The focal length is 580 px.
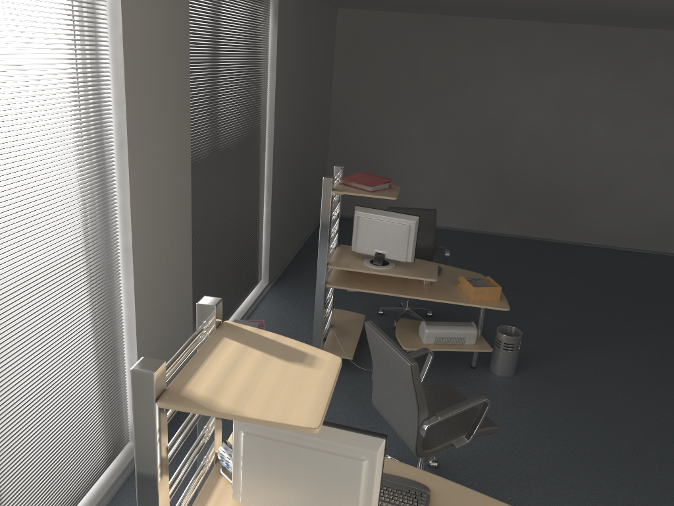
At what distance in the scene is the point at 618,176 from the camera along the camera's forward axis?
8.22 m

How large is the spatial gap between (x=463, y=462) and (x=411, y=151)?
18.4 feet

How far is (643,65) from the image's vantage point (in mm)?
7732

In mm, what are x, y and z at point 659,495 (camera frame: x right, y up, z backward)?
(1990, -1495, -3598)

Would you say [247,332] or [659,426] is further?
[659,426]

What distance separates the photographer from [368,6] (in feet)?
24.6

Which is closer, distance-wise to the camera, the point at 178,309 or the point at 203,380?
the point at 203,380

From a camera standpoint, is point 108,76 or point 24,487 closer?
point 24,487

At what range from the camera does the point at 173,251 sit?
146 inches

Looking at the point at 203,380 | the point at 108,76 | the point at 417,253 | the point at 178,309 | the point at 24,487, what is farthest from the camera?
the point at 417,253

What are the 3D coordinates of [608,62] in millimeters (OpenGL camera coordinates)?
(3624, 2543, -7791)

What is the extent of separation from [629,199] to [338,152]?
4.23 metres

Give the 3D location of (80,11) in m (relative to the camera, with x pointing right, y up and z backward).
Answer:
(-1.13, 1.07, -2.58)

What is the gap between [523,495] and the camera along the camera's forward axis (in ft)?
11.5

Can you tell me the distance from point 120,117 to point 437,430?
7.71ft

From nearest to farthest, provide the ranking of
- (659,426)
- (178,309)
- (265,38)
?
(178,309)
(659,426)
(265,38)

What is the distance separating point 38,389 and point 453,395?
223cm

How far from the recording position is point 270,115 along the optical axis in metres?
5.65

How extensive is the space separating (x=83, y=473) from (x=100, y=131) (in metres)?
1.78

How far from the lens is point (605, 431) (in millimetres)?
4202

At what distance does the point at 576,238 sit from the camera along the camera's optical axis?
8.59 m

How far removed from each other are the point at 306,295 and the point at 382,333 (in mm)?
3066

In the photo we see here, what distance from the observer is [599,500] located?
3.52m
